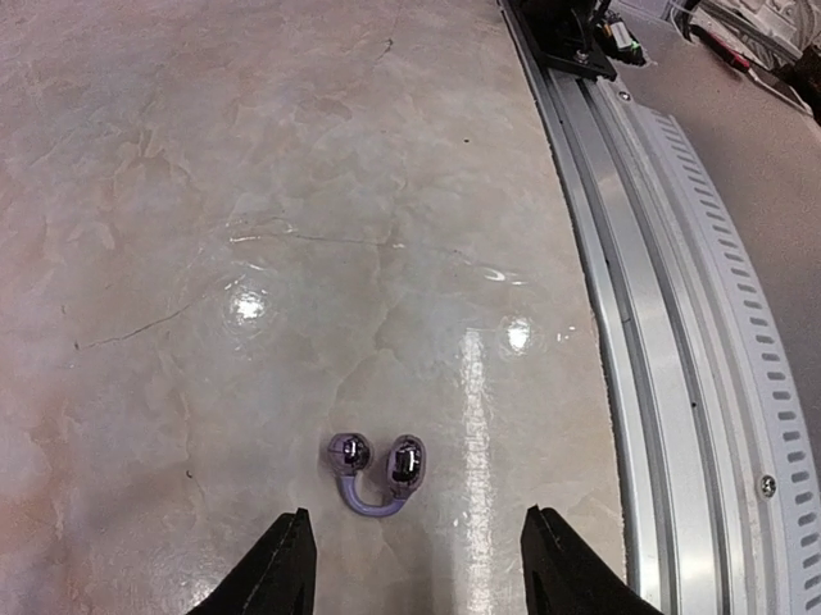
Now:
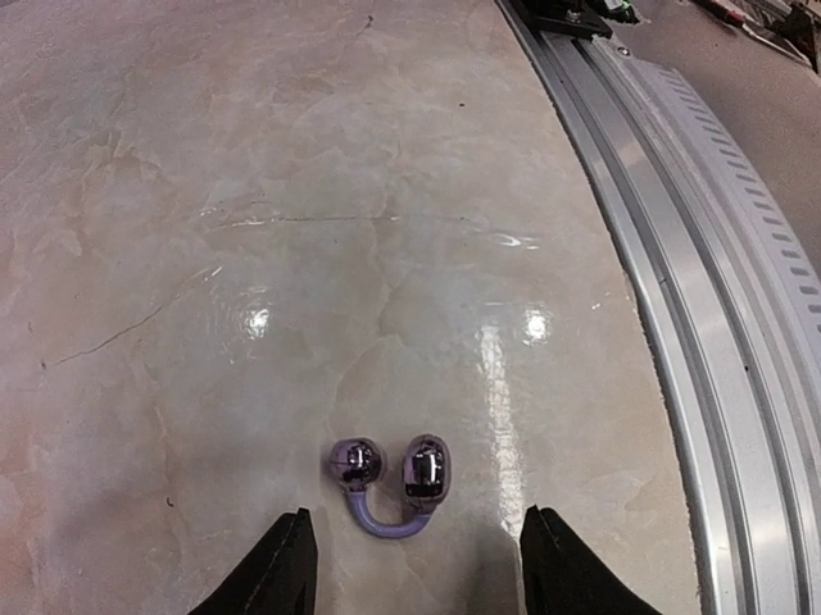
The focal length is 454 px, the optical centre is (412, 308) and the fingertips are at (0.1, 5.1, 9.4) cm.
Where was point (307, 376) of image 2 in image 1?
[313, 377]
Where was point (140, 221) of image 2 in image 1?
[170, 223]
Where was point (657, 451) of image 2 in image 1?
[601, 467]
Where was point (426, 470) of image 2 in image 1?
[406, 464]
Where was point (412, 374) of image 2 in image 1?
[400, 384]
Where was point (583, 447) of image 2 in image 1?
[536, 458]
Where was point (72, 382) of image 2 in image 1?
[104, 364]
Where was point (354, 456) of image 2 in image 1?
[349, 447]
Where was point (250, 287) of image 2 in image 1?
[268, 296]
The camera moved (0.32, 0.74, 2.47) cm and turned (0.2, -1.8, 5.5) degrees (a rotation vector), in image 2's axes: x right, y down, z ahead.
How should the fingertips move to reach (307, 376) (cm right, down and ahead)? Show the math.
In image 1: (313, 377)
Lens distortion: small
Corrected for the turn = (313, 377) rotated by (-0.2, 1.8, -5.5) degrees = (335, 387)
Parallax in x = 335 - 307 = 28 px
Pixels from centre = 335 - 412 = -77 px
Depth = (focal length × move right - pixels from centre × move ahead) / parallax = (454 × 0.32 - (-77) × 2.47) / 28 = (145.28 - (-190.19)) / 28 = 335.47 / 28 = 12.0 cm
Right of the camera = (x - centre x) × depth / focal length = (307 - 412) × 12.0 / 454 = -2.8 cm
Down from the camera = (y - centre y) × depth / focal length = (376 - 308) × 12.0 / 454 = 1.8 cm
Offset = (right, down, depth) - fingertips = (-2.8, 1.8, 12.0) - (0.1, 5.1, 9.4) = (-2.9, -3.3, 2.6) cm
If I closed now, would that point be between the fingertips? no
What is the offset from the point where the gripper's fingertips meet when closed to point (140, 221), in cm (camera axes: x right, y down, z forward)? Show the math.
In image 1: (170, 223)
Lens distortion: too large to triangulate
Depth ≈ 14.5 cm
Right of the camera ≈ -10.0 cm
Down from the camera ≈ -3.2 cm
Offset = (right, down, depth) - fingertips = (-10.0, -3.2, 14.5) - (0.1, 5.1, 9.4) = (-10.1, -8.3, 5.1) cm
If I closed now, would that point be between the fingertips? no
